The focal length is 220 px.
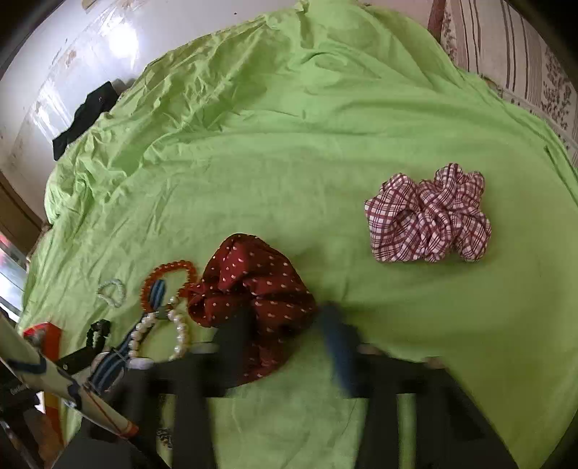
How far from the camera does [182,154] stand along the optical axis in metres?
0.30

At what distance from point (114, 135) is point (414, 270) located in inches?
20.88

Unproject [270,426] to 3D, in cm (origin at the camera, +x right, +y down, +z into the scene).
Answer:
(-0.8, 10.0, 9.4)

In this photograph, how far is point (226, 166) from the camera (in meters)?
0.25

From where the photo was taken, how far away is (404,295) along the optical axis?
11.0 cm

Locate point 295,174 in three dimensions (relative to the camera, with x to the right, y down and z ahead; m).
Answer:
(0.010, -0.070, 0.201)

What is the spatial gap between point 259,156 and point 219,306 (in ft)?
0.61

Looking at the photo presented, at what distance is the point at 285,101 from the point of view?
0.26m

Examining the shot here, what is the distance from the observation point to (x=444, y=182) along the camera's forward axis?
110 mm

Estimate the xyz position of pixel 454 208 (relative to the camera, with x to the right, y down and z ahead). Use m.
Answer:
(0.102, -0.024, 0.103)

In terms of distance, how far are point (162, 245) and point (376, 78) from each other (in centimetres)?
30.7

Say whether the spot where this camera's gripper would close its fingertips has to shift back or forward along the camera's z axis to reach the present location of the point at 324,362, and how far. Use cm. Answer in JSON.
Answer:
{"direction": "back", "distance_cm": 2.2}

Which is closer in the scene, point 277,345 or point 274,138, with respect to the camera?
point 277,345

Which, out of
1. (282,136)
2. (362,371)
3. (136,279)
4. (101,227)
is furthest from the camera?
(101,227)

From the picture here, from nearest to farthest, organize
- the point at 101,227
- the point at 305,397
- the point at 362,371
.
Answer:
the point at 362,371
the point at 305,397
the point at 101,227

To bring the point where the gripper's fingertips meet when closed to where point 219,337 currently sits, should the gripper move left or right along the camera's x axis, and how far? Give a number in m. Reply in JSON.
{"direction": "left", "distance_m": 0.030}

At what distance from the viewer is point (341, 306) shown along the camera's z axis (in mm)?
120

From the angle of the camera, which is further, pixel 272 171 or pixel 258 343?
pixel 272 171

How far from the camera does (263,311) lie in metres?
0.11

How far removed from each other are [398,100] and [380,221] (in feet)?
0.56

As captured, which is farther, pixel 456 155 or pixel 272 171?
pixel 272 171

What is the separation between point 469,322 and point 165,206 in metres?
0.32

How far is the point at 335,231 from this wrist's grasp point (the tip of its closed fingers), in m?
0.06

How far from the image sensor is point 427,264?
113 millimetres

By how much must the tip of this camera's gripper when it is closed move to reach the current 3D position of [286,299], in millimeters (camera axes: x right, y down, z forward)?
(0, -9, -10)

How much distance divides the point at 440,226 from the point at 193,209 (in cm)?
22.9

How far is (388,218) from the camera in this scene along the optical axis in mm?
110
